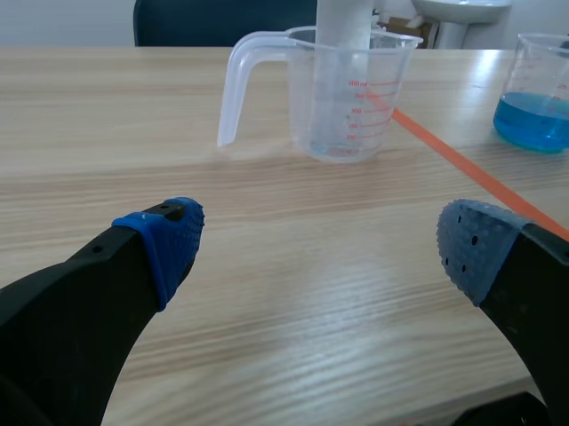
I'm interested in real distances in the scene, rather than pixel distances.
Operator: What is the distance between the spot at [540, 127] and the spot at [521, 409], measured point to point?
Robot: 27.2 centimetres.
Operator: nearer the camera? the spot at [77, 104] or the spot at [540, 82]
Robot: The spot at [540, 82].
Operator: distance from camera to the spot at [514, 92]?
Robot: 31.4 centimetres.
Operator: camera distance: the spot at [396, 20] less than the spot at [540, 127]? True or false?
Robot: False.
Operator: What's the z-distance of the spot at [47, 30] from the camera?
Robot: 90.8 centimetres.
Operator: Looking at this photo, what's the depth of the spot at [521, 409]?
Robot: 13.0 centimetres.
